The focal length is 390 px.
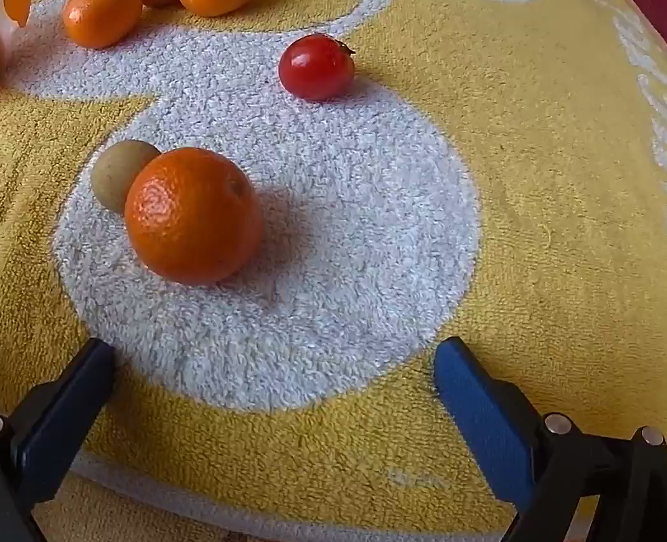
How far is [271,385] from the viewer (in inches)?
4.20

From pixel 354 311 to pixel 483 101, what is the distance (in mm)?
118

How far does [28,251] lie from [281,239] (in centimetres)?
9.3

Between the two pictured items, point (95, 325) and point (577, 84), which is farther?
point (577, 84)

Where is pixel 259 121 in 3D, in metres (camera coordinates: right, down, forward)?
(-0.028, -0.058, 0.142)

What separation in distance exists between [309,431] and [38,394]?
72 mm

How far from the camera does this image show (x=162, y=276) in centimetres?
10.3

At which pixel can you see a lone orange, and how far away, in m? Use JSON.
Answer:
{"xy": [194, 216], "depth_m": 0.092}

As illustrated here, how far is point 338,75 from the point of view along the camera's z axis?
13.6 cm

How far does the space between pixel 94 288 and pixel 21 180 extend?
0.230 feet

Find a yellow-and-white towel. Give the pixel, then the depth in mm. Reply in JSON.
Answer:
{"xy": [498, 84], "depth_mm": 167}

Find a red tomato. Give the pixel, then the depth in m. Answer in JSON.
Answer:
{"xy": [315, 67], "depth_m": 0.133}

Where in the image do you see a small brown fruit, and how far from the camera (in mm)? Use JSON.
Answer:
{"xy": [115, 173], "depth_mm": 107}

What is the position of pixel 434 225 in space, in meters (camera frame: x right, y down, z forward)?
(0.036, -0.015, 0.134)

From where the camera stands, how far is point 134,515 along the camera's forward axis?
8.9cm

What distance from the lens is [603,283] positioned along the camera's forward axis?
0.135 m

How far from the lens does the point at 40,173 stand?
0.123 meters

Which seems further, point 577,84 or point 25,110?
point 577,84

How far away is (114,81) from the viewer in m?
0.145

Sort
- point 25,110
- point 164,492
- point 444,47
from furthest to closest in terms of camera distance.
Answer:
point 444,47, point 25,110, point 164,492

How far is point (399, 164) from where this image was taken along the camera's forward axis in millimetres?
142
